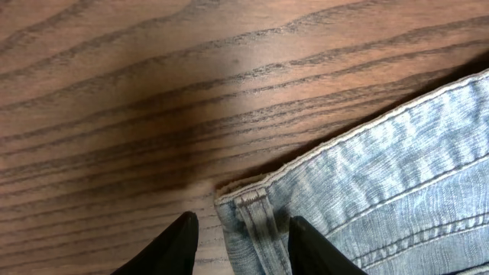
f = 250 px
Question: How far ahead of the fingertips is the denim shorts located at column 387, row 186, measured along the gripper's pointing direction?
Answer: 32 mm

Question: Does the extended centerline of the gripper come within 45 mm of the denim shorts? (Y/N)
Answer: N

